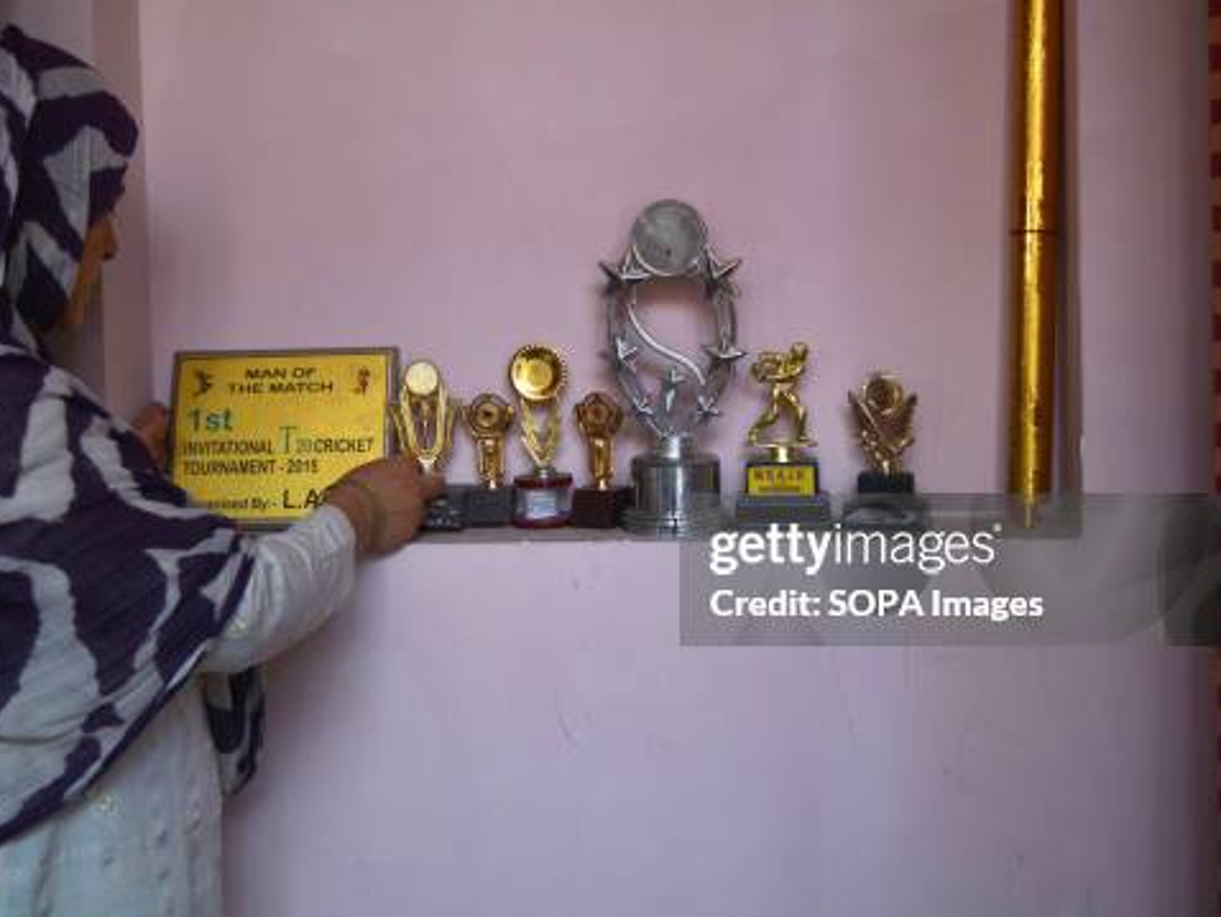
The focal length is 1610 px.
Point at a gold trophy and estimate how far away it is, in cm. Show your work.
Pixel: (540, 438)
Edge pixels: (537, 346), (542, 524)
Apparent size = √((542 − 537)² + (524 − 346)²) = 178 px
True size ≈ 21.6 cm
Distance = focal length × true size / apparent size = 1610 × 21.6 / 178 = 195.4 cm
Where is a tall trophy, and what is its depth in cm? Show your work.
Pixel: (670, 369)
Edge pixels: (667, 200), (675, 535)
Apparent size = √((675 − 667)² + (535 − 200)²) = 335 px
True size ≈ 39.4 cm
Distance = focal length × true size / apparent size = 1610 × 39.4 / 335 = 189.4 cm
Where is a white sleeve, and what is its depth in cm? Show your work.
Pixel: (287, 591)
Edge pixels: (220, 673), (346, 517)
Apparent size = √((346 − 220)² + (673 − 517)²) = 201 px
True size ≈ 19.1 cm
Distance = focal length × true size / apparent size = 1610 × 19.1 / 201 = 153.0 cm
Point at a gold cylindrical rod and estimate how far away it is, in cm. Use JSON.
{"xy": [1033, 215], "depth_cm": 185.6}
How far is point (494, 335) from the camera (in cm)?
198.9
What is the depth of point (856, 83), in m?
1.941
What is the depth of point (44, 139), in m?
1.525
